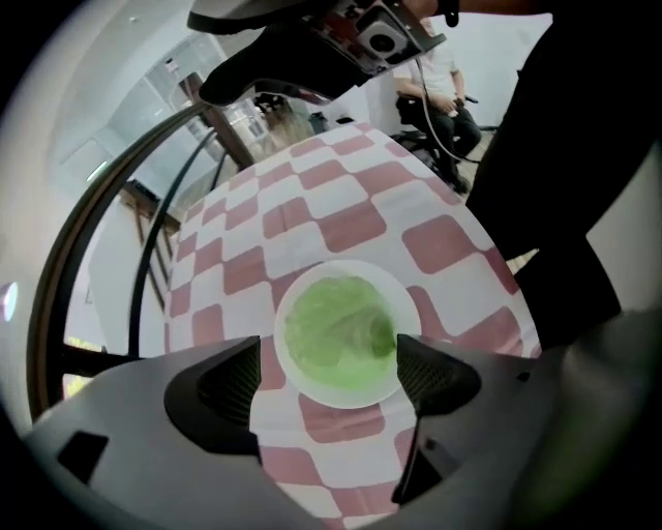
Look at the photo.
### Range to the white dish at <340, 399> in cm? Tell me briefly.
11.7 centimeters, roughly.

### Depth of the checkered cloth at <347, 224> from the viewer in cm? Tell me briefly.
Approximately 19.3 centimeters.

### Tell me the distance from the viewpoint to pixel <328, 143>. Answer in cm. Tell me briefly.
Approximately 28.7 centimeters.

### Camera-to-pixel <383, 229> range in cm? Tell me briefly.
17.9 centimeters, roughly.

